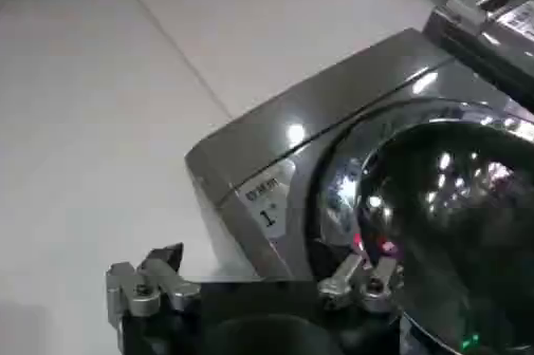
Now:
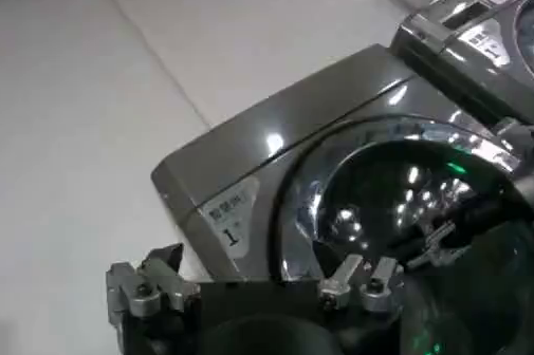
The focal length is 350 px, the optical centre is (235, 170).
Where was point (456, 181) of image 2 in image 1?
[493, 166]
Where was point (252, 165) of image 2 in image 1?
[285, 148]
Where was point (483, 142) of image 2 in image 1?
[523, 124]
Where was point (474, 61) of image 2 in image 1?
[513, 44]
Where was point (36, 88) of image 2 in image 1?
[62, 82]
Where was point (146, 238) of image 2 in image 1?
[171, 228]
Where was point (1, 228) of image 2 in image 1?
[31, 218]
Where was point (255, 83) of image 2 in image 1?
[277, 76]
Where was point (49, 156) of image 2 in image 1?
[75, 149]
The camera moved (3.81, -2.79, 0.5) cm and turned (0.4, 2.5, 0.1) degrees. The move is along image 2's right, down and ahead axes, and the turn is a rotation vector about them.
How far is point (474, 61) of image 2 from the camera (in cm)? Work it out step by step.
Same point in image 1: (513, 44)
Lens distortion: small
With the camera's turn undone = (513, 44) rotated by (-0.4, -2.5, -0.1) degrees = (488, 50)
Shift in x = 488 - 474 = 14 px
Pixels from centre = 488 - 235 = 253 px
Depth = (focal length * move right - pixels from centre * move ahead) / shift = (350 * 3.81 - 253 * 0.5) / 14 = (1333.5 - 126.5) / 14 = 1207 / 14 = 86.2 cm
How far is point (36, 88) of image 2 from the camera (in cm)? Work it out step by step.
Same point in image 1: (62, 82)
Lens distortion: small
With the camera's turn undone = (62, 82) rotated by (-0.4, -2.5, -0.1) degrees = (43, 83)
Shift in x = 43 - 36 = 7 px, too small to triangulate
Depth: about 198.2 cm
